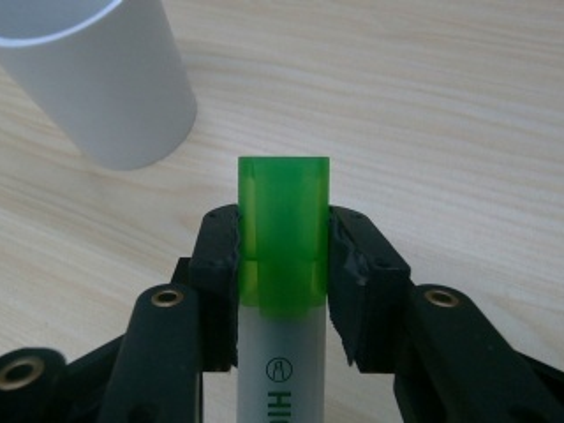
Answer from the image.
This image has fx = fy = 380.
### Point to the cup, then give the depth in inches.
(89,80), 6.5 inches

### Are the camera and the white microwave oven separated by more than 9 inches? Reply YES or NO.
Not in view

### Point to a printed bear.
No printed bear in view

